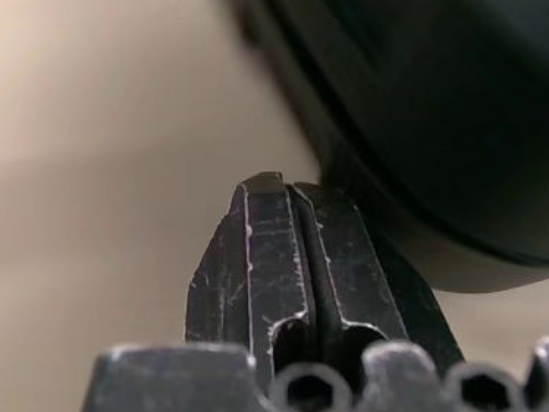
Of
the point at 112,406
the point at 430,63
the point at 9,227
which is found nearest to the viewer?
the point at 112,406

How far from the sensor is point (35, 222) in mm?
106

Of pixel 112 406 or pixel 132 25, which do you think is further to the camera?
pixel 132 25

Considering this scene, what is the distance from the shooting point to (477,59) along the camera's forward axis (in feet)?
0.226

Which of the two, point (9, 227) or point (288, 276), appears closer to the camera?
point (288, 276)

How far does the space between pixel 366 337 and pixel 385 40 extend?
0.038m

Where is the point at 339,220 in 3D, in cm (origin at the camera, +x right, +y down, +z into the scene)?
(0.9, 0.2, 7.9)

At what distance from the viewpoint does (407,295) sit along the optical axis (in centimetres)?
6.9

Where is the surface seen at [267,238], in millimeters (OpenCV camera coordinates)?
(-1, 4, 73)

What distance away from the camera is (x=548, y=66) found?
6.3 cm

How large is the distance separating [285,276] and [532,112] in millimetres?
34

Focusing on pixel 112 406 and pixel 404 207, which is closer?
pixel 112 406

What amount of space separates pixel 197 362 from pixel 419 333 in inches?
0.97

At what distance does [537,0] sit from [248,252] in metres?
0.043

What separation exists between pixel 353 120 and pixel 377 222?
1.5 cm

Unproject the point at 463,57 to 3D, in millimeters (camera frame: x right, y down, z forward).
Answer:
(23, -18, 70)

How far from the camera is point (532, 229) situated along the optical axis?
0.076 m

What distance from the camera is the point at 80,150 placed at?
0.113 m

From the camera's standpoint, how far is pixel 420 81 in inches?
2.95

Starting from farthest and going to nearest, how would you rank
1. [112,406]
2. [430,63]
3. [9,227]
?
[9,227]
[430,63]
[112,406]

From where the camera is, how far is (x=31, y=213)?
0.350 feet

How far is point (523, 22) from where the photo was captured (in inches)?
2.50

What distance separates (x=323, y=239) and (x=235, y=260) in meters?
0.012
